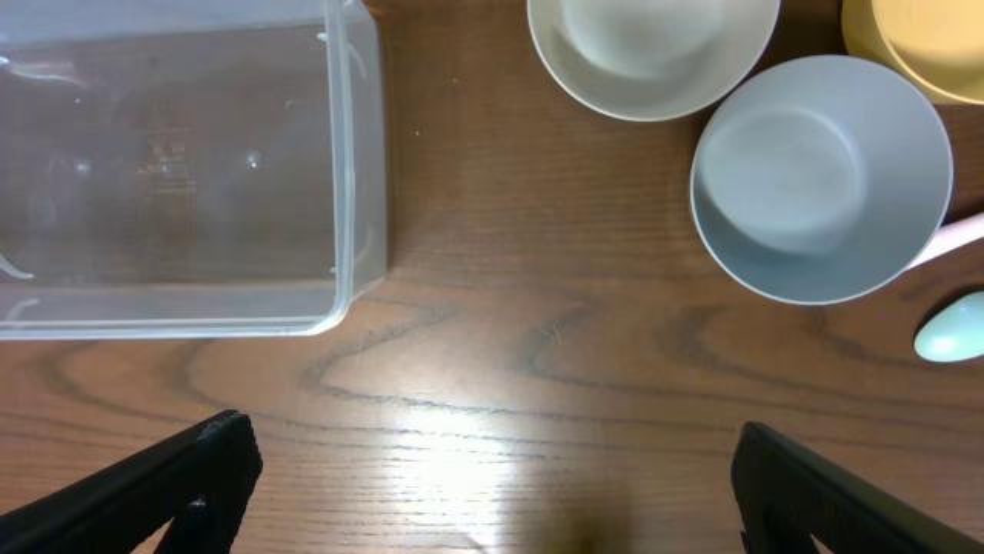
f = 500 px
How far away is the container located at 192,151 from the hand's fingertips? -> 31.2 centimetres
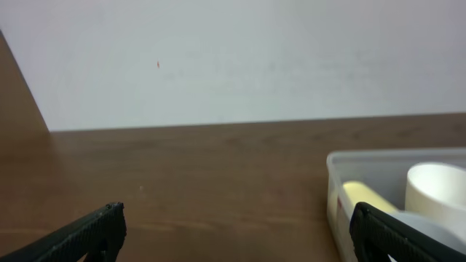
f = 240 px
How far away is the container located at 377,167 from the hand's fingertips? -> 27.8 centimetres
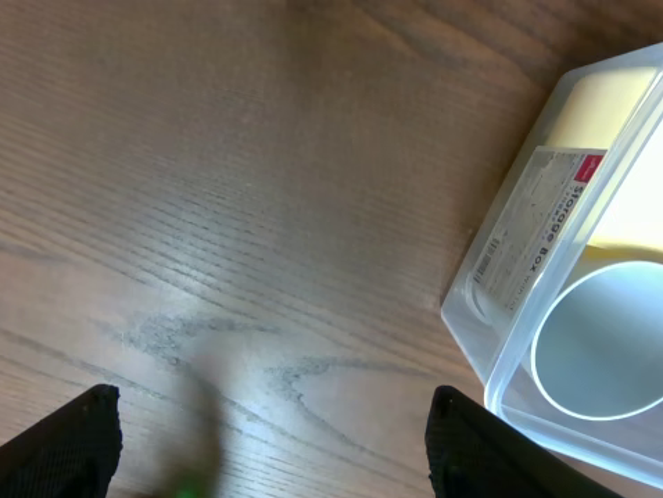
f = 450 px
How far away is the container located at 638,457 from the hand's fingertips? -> 21.9 centimetres
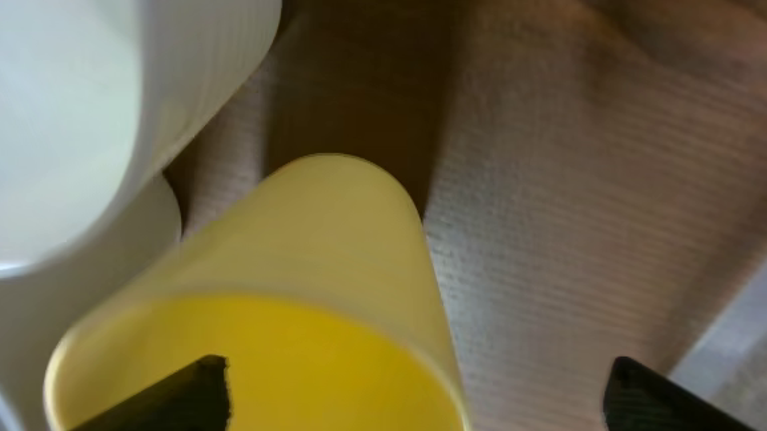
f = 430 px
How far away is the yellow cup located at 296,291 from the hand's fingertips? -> 4.5 centimetres
